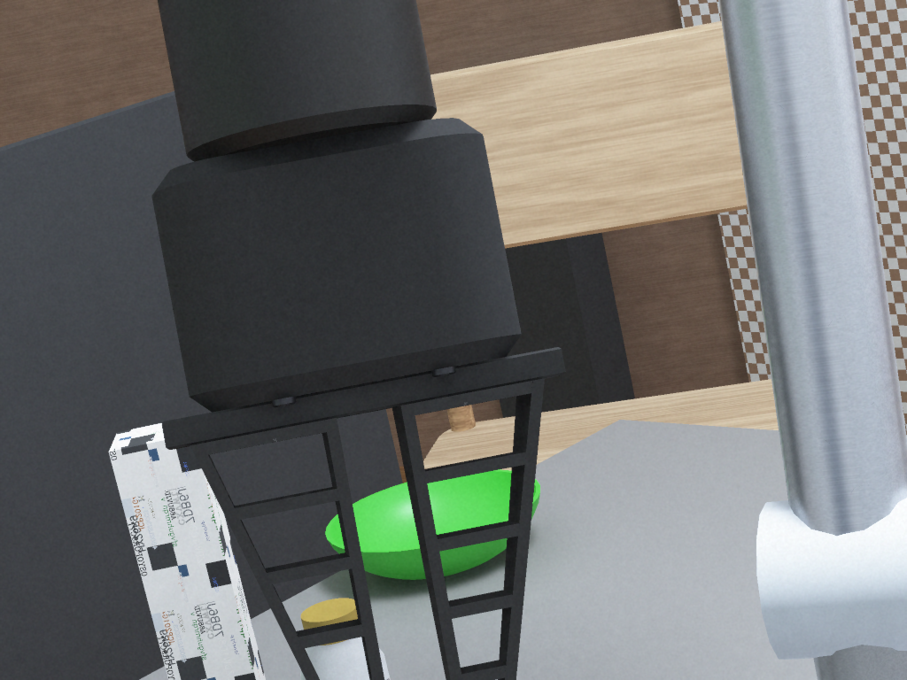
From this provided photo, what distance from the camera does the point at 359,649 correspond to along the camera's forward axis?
45.63 inches

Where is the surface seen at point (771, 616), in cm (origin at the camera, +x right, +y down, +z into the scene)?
(12.9, 11.2, 92.2)

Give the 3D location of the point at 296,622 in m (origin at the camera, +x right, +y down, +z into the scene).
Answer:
(-0.100, 0.181, 1.452)

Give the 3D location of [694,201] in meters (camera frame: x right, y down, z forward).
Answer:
(0.254, -0.146, 2.399)

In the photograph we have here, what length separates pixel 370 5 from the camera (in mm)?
470

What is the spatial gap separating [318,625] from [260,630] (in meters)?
0.306

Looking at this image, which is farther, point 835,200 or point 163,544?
point 163,544

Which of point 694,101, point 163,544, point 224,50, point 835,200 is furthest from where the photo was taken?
point 694,101

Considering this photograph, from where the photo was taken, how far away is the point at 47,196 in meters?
1.686

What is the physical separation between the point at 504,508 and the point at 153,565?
1.202ft

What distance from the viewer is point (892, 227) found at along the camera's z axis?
341.7 centimetres

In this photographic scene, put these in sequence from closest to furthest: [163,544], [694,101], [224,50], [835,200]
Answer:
[224,50]
[835,200]
[163,544]
[694,101]

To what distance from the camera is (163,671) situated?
141.9cm

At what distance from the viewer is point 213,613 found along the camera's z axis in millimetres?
1233

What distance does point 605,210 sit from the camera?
7.941 feet

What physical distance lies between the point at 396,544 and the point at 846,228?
0.685 metres

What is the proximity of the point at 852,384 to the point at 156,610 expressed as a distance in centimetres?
47.2

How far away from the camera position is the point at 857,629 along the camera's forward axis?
3.000 feet

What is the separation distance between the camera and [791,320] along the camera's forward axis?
914 millimetres

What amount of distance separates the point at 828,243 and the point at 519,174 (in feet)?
5.021

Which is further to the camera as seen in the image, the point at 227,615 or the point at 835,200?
the point at 227,615

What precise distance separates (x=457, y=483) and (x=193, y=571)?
0.366 metres

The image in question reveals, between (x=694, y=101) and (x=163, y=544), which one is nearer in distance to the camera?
(x=163, y=544)
